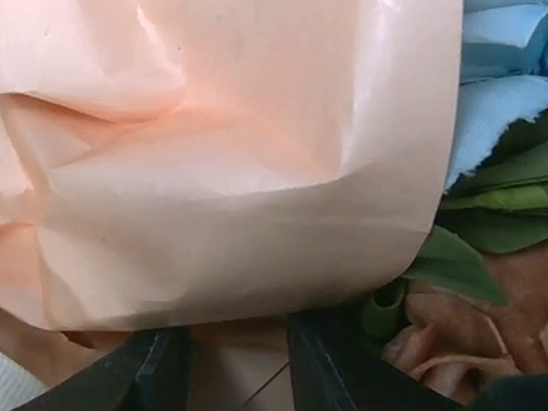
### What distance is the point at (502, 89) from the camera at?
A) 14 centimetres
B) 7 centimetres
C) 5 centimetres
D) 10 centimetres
D) 10 centimetres

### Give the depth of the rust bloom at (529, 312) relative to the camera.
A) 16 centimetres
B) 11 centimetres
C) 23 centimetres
B) 11 centimetres

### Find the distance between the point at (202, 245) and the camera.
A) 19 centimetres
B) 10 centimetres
B) 10 centimetres

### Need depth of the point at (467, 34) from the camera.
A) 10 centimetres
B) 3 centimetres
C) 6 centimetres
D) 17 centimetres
A) 10 centimetres

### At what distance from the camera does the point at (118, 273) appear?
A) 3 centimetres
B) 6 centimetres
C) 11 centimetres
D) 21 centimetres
C) 11 centimetres

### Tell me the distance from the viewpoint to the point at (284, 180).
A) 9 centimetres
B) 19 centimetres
A) 9 centimetres

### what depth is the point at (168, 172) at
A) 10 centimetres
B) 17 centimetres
A) 10 centimetres

